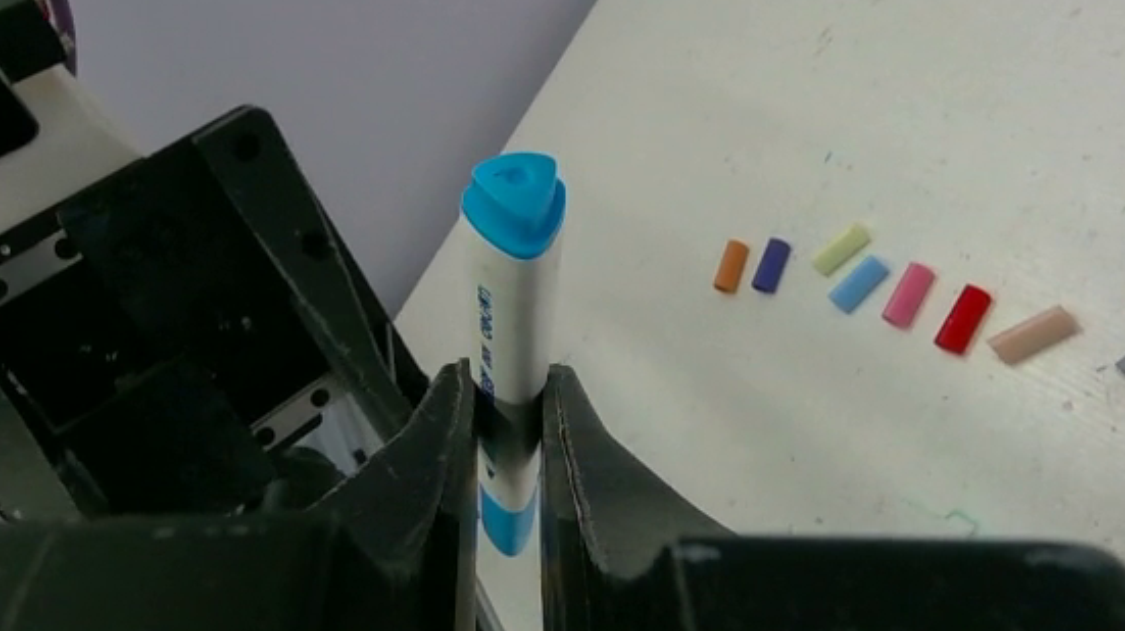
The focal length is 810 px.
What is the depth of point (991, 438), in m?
0.332
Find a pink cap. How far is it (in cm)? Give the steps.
Pixel: (911, 293)
Endpoints: (894, 325), (923, 266)
Apparent size = sqrt((923 - 894)**2 + (325 - 266)**2) = 66 px
Physical size ~ 3.1 cm
Depth = focal length * physical size / apparent size = 810 * 3.1 / 66 = 38.0 cm
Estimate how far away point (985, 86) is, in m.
0.406
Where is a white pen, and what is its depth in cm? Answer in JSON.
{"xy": [511, 207], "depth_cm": 9.8}
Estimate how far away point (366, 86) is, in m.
0.756
